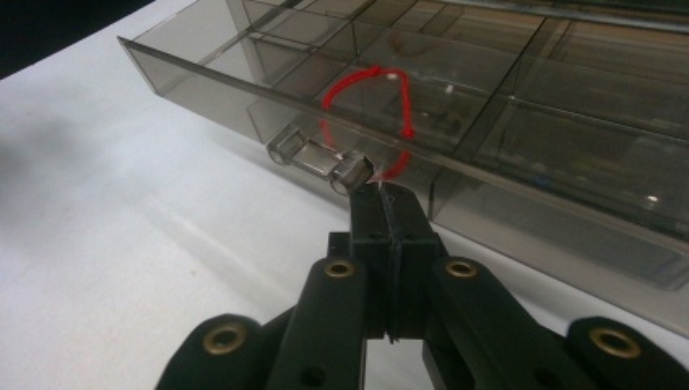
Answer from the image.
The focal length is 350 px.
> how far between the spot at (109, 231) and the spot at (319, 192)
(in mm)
Around 130 millimeters.
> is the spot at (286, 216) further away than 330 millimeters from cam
no
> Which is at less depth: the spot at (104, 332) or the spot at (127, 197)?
Closer: the spot at (104, 332)
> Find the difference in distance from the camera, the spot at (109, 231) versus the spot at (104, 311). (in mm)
Around 34 millimeters deeper.
